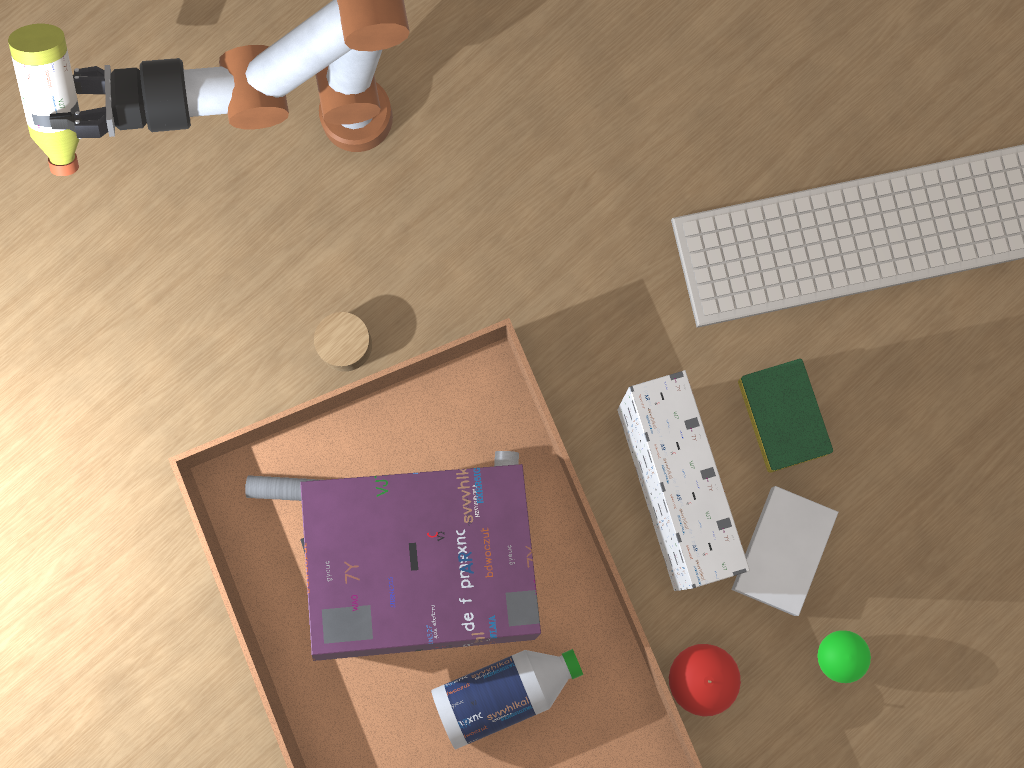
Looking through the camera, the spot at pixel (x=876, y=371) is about 1.66 metres away.
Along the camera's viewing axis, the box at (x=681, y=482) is 1.47 metres out.
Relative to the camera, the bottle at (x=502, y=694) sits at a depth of 1.53 metres.
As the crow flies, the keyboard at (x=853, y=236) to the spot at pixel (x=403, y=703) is 0.73 metres.
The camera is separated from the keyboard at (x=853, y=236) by 1.67 metres.
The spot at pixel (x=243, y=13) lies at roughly 1.73 metres from the camera.
